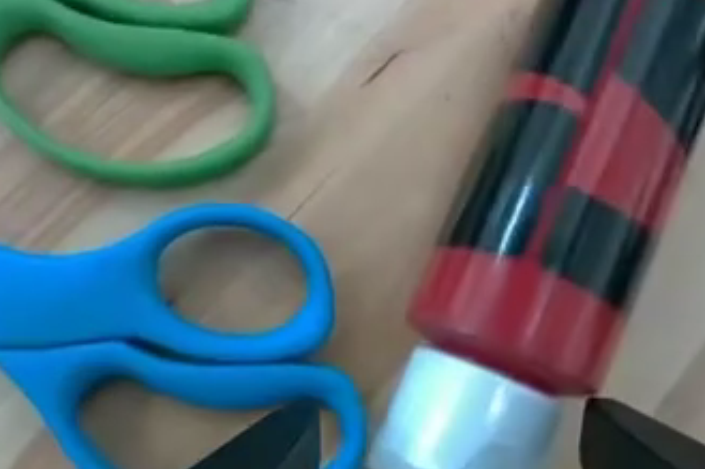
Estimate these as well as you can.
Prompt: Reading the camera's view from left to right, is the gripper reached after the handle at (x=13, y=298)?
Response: yes

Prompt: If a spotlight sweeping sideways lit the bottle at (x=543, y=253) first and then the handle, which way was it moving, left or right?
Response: left

